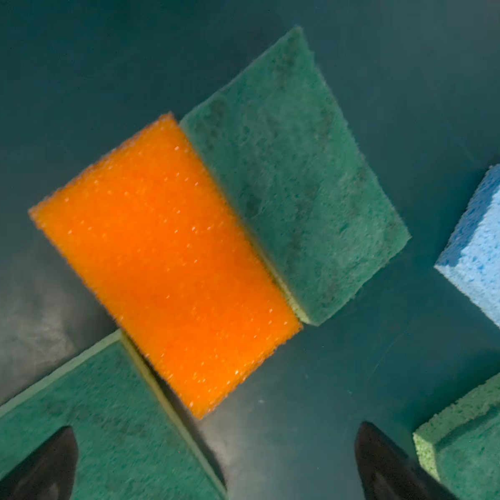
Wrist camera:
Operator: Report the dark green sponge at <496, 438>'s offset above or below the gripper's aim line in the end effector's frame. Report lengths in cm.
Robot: 9.3 centimeters down
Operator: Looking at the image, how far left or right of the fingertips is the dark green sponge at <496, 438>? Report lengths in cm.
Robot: 18.8 centimeters right
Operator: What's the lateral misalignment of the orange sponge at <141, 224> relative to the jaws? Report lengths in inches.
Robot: 1.3 inches left
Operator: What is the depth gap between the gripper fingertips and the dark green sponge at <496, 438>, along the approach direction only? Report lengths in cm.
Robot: ~5.5 centimeters
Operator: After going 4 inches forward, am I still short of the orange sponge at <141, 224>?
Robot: No
